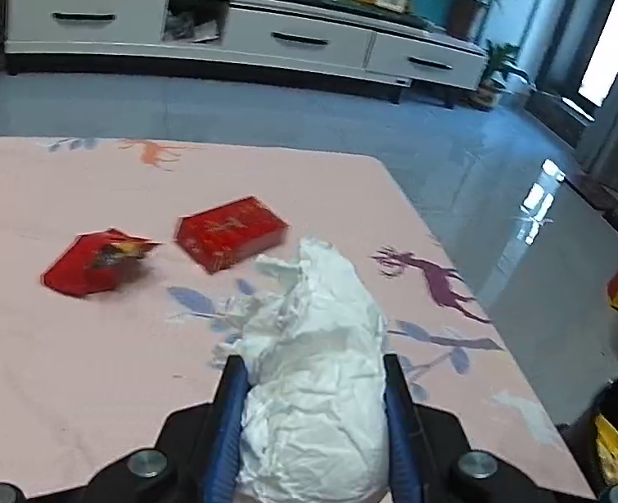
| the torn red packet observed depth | 358 mm |
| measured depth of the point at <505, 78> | 2539 mm |
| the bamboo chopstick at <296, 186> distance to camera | bamboo chopstick not found |
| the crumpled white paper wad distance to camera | 104 mm |
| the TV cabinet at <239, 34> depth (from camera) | 1810 mm |
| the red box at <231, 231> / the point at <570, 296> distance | 1214 mm |
